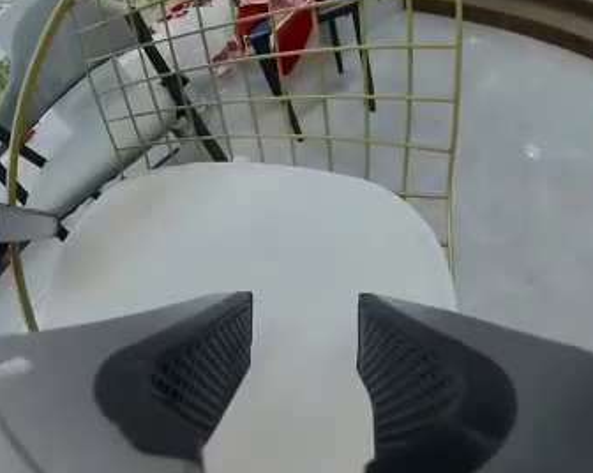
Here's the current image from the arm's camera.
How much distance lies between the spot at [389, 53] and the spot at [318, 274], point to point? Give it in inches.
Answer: I'd say 50.8 in.
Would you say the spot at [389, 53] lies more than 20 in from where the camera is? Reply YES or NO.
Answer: YES
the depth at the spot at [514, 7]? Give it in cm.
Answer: 81.8 cm or so.
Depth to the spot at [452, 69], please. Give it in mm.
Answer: Maybe 875 mm.
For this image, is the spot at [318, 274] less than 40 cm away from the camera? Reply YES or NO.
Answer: YES
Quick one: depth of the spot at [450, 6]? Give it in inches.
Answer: That's 39.5 in.
